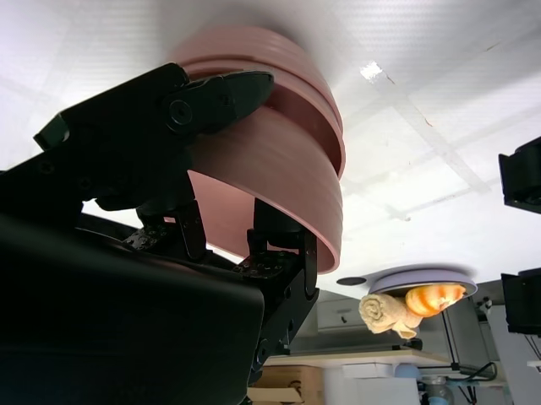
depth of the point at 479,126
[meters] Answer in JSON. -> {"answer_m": 0.264}
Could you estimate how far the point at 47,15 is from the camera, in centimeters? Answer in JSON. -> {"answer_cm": 19.5}
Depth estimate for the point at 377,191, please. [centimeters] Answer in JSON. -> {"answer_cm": 35.1}
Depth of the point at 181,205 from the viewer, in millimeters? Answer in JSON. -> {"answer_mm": 128}
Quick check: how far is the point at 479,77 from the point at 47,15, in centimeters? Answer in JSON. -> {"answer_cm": 27.6}
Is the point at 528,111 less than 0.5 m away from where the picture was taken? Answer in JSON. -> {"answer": true}
